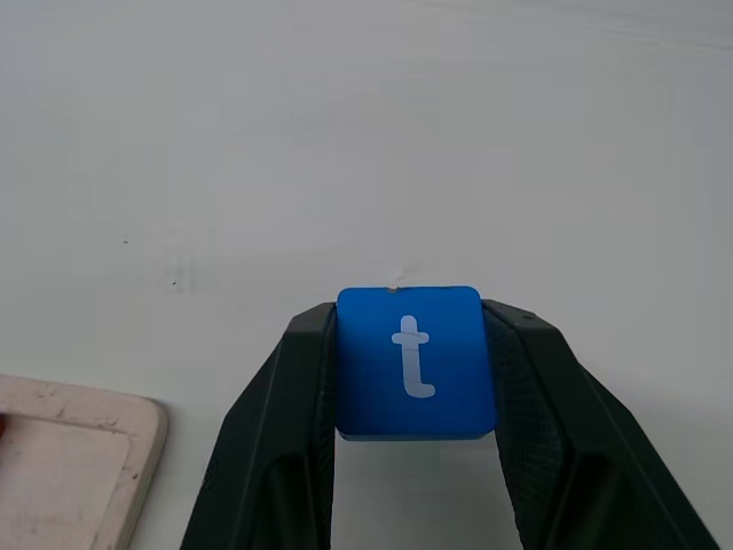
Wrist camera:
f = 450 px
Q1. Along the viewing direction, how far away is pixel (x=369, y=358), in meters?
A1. 0.089 m

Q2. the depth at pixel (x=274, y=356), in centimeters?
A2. 7.4 cm

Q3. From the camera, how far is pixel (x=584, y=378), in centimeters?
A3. 6.7 cm

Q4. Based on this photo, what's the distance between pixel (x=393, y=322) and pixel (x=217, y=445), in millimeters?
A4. 43 mm

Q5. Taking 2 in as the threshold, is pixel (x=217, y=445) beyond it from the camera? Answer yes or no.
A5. yes

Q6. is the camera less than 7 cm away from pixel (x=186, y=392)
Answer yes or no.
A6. no

